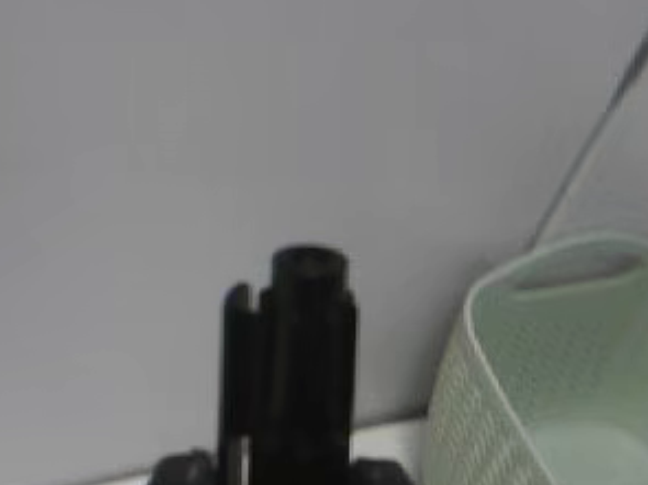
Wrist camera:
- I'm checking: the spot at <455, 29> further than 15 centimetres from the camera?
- yep
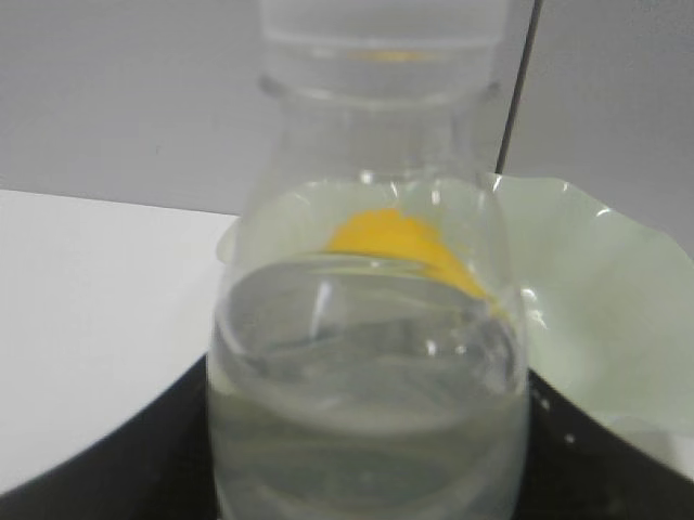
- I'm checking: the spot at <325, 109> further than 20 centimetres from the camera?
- yep
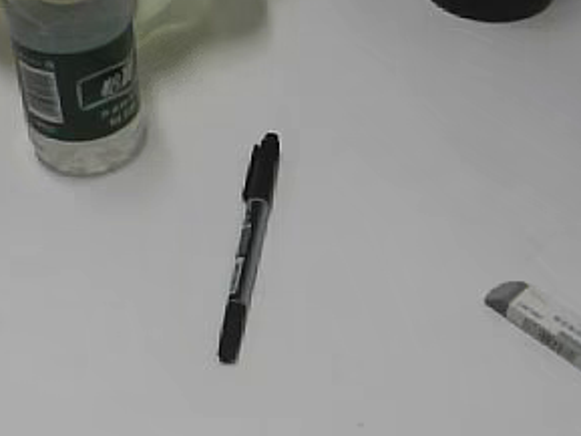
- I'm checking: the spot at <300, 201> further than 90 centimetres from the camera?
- nope
